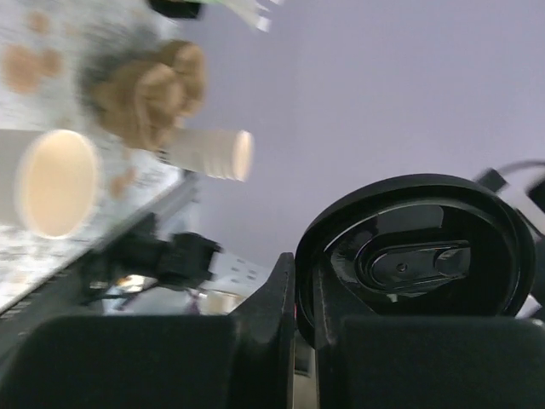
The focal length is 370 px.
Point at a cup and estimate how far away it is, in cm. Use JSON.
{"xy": [23, 172], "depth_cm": 25.3}
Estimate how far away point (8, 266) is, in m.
0.383
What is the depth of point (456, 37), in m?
0.706
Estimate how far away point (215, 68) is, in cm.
78.0
